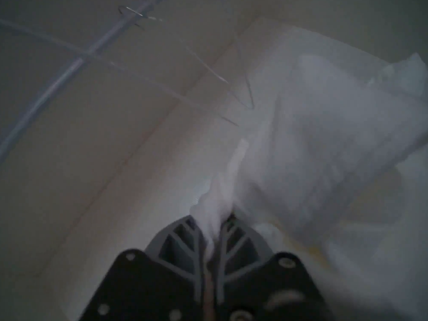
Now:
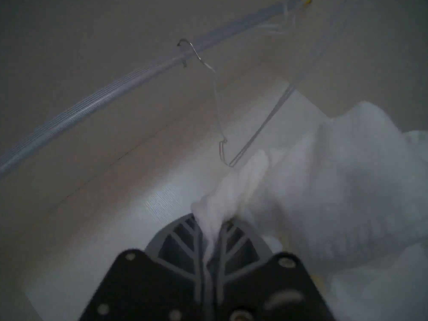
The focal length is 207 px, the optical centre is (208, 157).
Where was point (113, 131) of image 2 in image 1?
[111, 121]
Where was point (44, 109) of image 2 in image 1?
[20, 104]
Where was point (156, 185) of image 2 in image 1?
[175, 170]
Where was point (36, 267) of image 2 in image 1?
[71, 284]
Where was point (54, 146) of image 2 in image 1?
[49, 146]
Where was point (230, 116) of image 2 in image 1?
[239, 77]
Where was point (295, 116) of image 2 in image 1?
[314, 55]
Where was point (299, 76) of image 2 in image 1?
[302, 13]
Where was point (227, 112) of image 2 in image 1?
[234, 74]
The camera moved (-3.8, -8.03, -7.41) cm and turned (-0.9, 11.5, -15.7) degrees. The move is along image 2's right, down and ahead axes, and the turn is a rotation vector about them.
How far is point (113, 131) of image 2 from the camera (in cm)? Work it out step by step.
In image 1: (111, 121)
Lens distortion: small
With the camera's turn undone = (111, 121) rotated by (0.9, -11.5, 15.7) degrees = (71, 79)
Parallax in y = 79 - 131 = -52 px
Pixels from centre = 79 - 157 = -78 px
Depth = (focal length * move down - pixels from centre * move ahead) / parallax = (207 * (-8.03) - (-78) * (-7.41)) / (-52) = (-1662.21 - 577.98) / (-52) = -2240.19 / (-52) = 43.1 cm
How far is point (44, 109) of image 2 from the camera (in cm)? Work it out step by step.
In image 1: (20, 104)
Lens distortion: too large to triangulate
Estimated depth ≈ 25.8 cm
